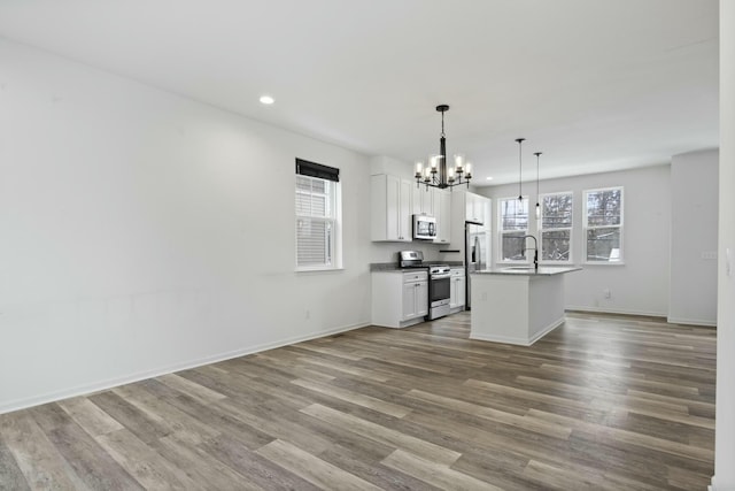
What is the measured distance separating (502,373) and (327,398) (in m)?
1.71

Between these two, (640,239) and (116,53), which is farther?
(640,239)

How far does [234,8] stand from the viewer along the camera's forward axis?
2.54 meters

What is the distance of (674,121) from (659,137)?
28.4 inches

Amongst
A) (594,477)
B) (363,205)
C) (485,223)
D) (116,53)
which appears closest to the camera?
(594,477)

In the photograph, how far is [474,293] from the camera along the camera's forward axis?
5277mm

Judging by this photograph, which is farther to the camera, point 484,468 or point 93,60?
point 93,60

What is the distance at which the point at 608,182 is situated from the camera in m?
7.52

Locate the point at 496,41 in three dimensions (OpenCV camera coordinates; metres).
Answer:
(0.96, -1.51, 2.92)

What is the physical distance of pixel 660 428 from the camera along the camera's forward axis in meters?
2.55

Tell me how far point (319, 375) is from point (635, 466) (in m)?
2.47

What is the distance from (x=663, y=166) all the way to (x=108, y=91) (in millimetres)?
8361

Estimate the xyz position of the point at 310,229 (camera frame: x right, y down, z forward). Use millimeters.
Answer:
(-784, -222, 5418)

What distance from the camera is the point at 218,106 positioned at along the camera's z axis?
4.21m

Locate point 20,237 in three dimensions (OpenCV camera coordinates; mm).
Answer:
(-2598, -60, 2938)

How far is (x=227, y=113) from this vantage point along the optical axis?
4.36 m

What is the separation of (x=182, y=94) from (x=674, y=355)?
5928 millimetres

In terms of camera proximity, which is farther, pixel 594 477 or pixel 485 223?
pixel 485 223

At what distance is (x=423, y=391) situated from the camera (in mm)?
3248

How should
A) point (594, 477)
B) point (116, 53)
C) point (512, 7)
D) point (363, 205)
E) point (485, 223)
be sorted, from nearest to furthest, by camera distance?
1. point (594, 477)
2. point (512, 7)
3. point (116, 53)
4. point (363, 205)
5. point (485, 223)

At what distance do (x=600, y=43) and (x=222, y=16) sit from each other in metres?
2.73

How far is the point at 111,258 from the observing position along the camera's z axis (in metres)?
3.42

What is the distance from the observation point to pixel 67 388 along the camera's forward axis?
315 cm
